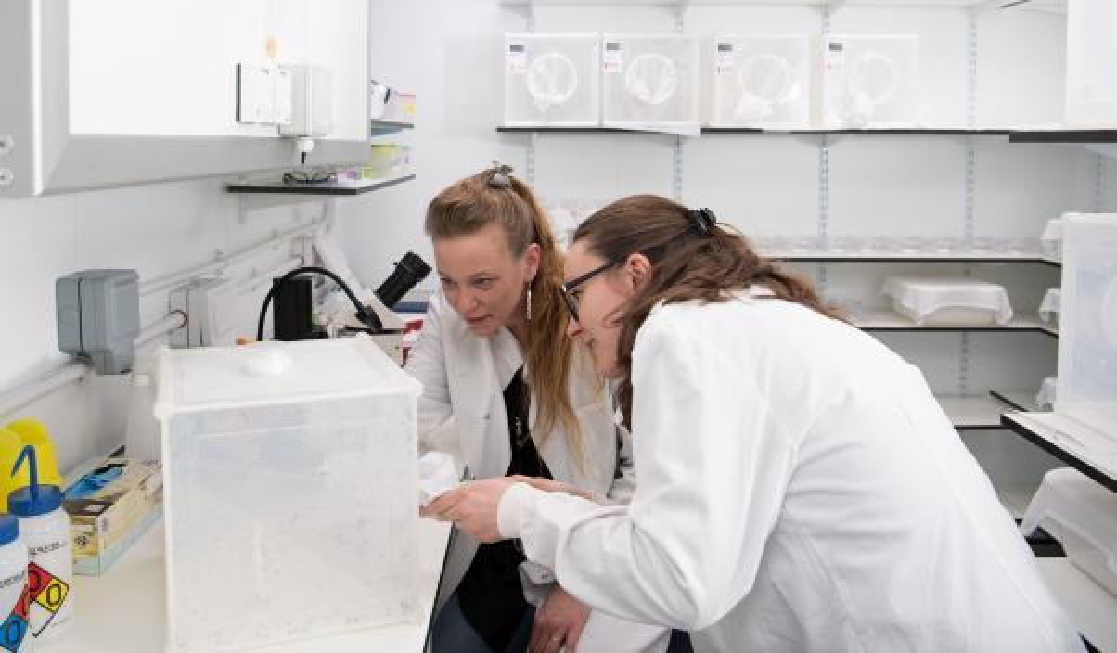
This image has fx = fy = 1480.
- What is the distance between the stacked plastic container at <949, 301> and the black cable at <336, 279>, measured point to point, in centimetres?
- 182cm
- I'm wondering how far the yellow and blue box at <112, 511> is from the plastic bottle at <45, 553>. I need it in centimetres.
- 20cm
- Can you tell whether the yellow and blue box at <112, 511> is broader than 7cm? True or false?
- true
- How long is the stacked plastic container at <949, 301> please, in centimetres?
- 34cm
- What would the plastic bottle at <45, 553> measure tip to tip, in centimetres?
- 23cm
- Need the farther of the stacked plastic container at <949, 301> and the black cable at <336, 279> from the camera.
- the stacked plastic container
